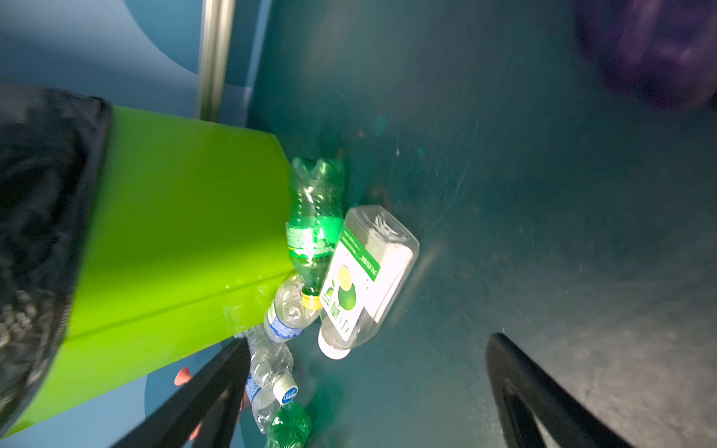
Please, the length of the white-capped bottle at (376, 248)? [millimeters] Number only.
157
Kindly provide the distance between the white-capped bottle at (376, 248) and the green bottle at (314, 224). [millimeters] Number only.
81
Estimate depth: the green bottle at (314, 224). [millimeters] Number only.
257
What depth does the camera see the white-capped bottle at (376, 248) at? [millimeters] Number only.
203
